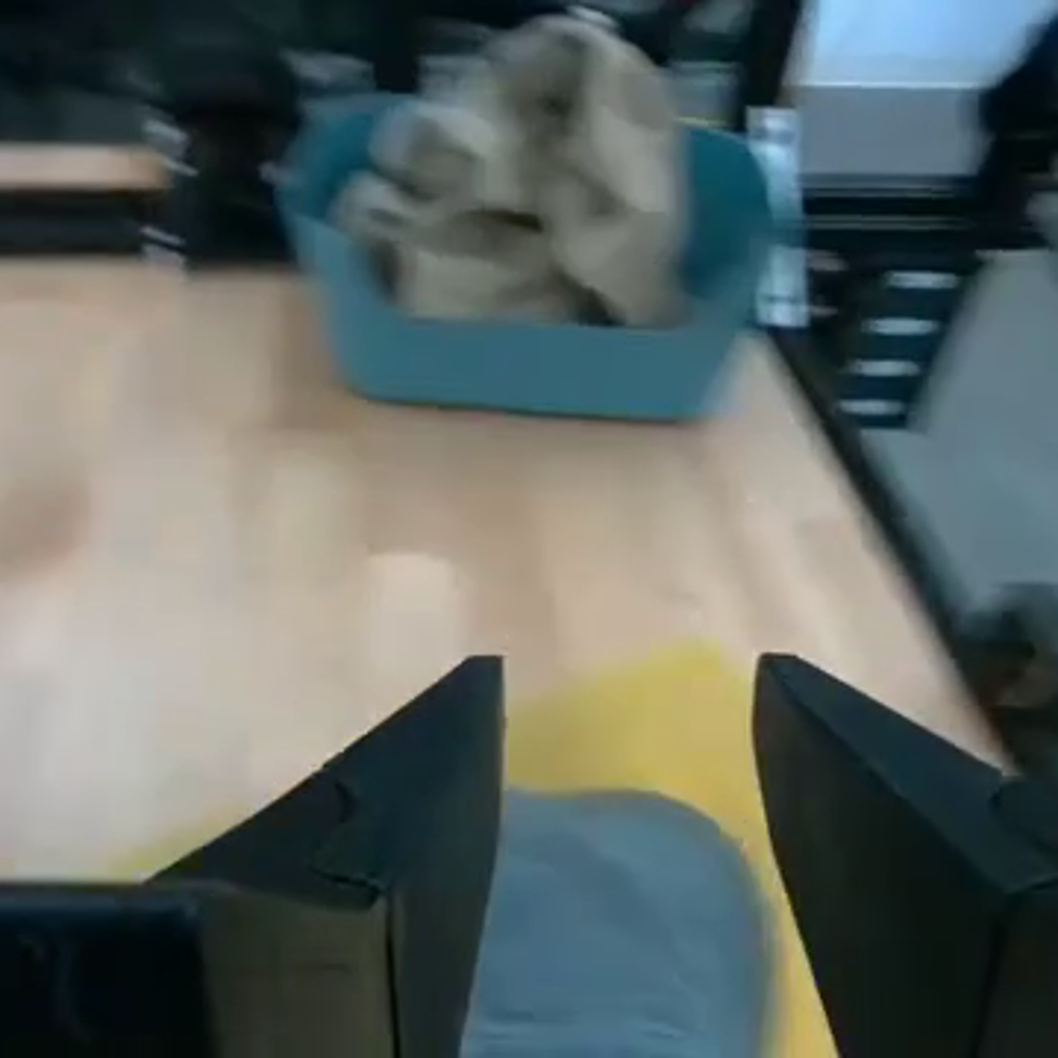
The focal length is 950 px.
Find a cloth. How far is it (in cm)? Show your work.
Location: (515, 218)
Endpoints: (373, 161), (684, 173)
Size in the image = √((684 - 373)² + (173 - 161)²) = 311 px
True size ≈ 18.2 cm
Distance from the camera = focal length × true size / size in the image = 950 × 18.2 / 311 = 55.6 cm
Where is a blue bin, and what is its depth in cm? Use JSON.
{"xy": [548, 368], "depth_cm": 54.3}
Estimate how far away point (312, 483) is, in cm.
52.7
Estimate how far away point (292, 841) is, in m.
0.064
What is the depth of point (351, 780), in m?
0.074
